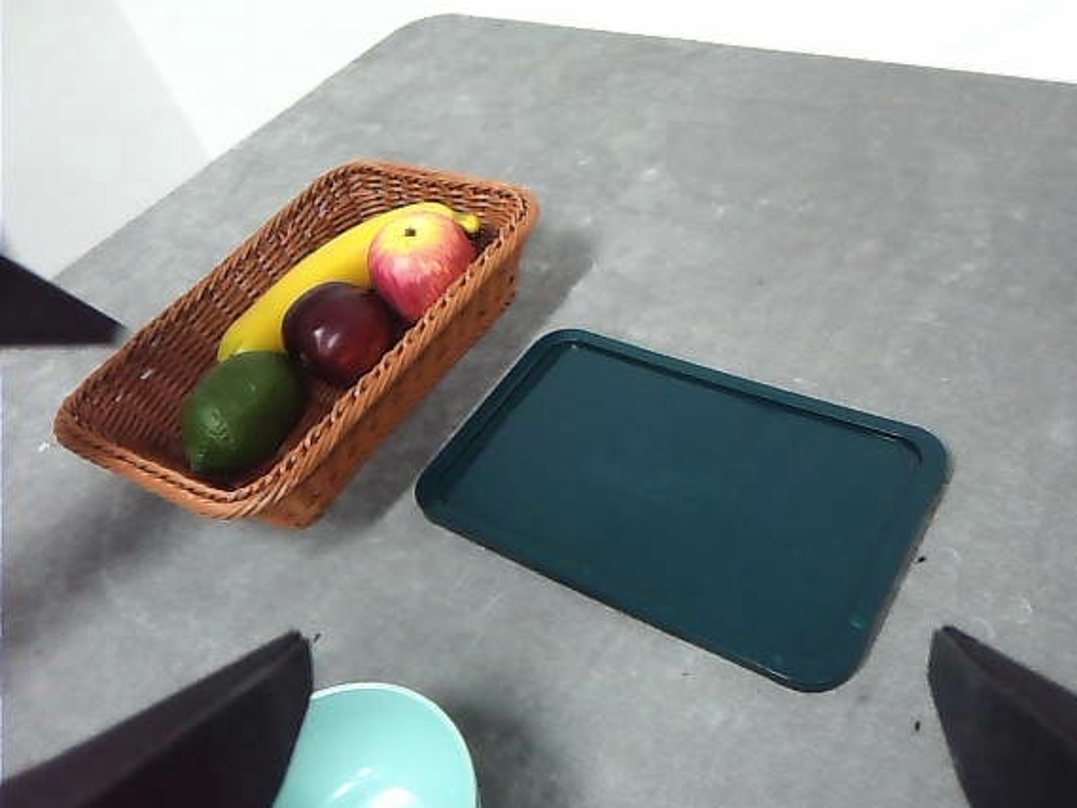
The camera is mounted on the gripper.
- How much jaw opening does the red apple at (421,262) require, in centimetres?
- 6.7 cm
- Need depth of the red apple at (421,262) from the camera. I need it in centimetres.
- 53.5 cm
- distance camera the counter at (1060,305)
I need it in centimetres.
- 51.0 cm
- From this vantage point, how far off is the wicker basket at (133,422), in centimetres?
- 54.6 cm
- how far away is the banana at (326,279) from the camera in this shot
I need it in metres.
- 0.578 m
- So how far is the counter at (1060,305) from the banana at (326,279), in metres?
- 0.466 m
